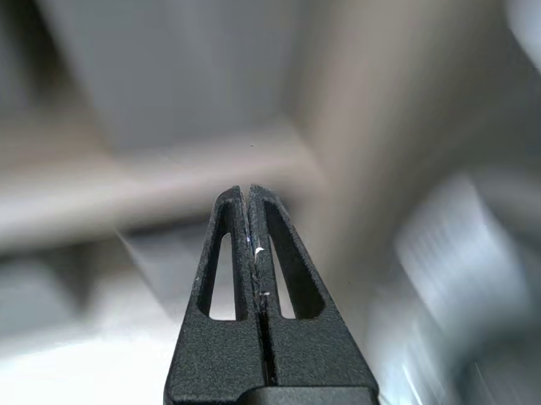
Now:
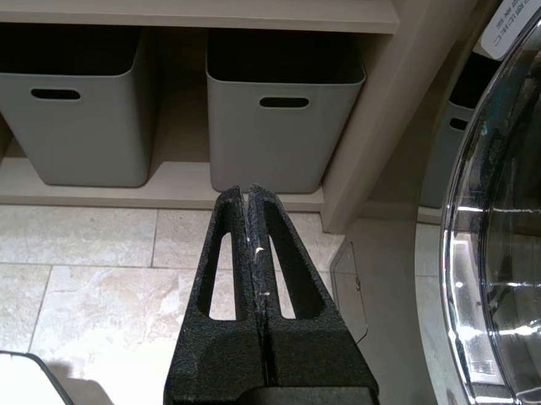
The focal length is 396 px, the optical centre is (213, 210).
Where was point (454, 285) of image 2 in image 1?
out of view
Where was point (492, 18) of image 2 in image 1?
[416, 273]
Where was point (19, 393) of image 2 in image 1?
out of view
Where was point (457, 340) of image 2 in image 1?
out of view
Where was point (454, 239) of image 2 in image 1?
out of view
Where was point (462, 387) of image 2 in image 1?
out of view
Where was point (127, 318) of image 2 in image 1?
out of view
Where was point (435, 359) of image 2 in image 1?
out of view
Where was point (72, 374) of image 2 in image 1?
out of view
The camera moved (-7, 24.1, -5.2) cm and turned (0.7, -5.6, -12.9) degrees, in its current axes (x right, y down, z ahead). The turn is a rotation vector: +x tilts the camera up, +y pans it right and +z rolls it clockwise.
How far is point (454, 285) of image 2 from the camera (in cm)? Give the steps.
In image 1: out of view, so can't triangulate
Depth by eye: about 36.6 cm
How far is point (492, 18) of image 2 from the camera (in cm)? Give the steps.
In image 1: (416, 273)
Lens distortion: small
Without the rotation = (416, 273) rotated by (-0.7, 5.6, 12.9) degrees = (447, 332)
Parallax in y = 332 - 18 = 314 px
Pixels from centre = 332 - 210 = 122 px
Depth = (focal length * move down - pixels from centre * move ahead) / parallax = (396 * 24.1 - 122 * (-5.2)) / 314 = (9543.6 - (-634.4)) / 314 = 10178 / 314 = 32.4 cm
